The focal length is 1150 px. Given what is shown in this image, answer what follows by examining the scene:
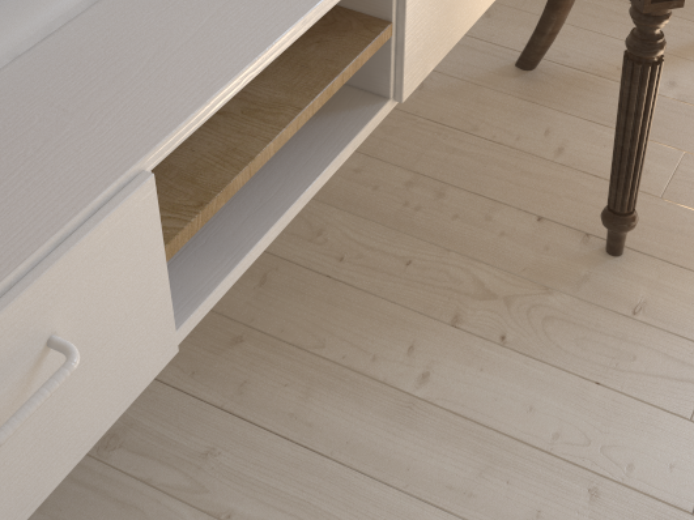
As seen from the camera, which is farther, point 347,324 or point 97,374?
point 347,324

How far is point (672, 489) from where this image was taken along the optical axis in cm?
116

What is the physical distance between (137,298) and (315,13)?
295 millimetres

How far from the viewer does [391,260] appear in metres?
1.40

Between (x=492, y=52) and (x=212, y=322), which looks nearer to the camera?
(x=212, y=322)

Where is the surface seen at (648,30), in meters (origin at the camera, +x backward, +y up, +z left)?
(-1.19, 0.24, -0.32)

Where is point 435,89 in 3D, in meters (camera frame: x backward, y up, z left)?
(-1.66, 0.25, -0.13)

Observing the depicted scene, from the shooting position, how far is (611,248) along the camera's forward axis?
1.40 metres

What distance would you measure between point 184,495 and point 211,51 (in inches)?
18.2

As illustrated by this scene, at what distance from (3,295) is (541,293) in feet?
2.47

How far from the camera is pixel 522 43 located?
1.74 m

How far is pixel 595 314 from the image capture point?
134cm

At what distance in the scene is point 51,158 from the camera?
0.84 meters

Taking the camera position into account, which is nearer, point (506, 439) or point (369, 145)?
point (506, 439)

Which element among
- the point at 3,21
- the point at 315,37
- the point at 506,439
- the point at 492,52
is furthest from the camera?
the point at 492,52

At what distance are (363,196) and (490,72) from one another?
34 centimetres

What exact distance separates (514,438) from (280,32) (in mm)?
507

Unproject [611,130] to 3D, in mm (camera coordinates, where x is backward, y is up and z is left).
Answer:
(-1588, 182, -370)

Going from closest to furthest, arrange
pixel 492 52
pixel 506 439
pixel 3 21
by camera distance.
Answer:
pixel 3 21 → pixel 506 439 → pixel 492 52

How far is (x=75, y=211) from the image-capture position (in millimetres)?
799

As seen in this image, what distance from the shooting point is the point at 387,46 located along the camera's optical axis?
1.17 metres

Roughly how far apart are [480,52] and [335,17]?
2.01 ft

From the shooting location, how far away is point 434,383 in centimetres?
126
